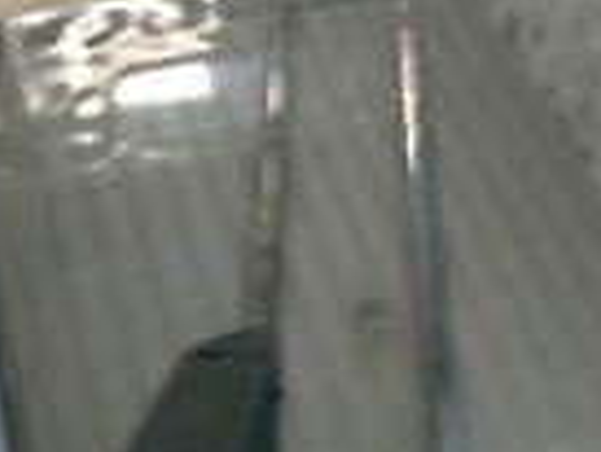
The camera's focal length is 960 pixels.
<question>So how far away from us is pixel (x=186, y=296) in this picture?
A) 32.7 cm
B) 23.0 cm</question>
<answer>B</answer>
<question>Which of pixel (x=511, y=357) and pixel (x=125, y=6) is at the greater distance from the camera?
A) pixel (x=511, y=357)
B) pixel (x=125, y=6)</question>
<answer>B</answer>
<question>Pixel (x=313, y=41) — depth?
A) 60.5 cm
B) 28.8 cm
C) 13.7 cm
D) 127.2 cm</question>
<answer>B</answer>
<question>please estimate depth for pixel (x=357, y=247)
A) 41.1 cm
B) 24.0 cm</question>
<answer>B</answer>
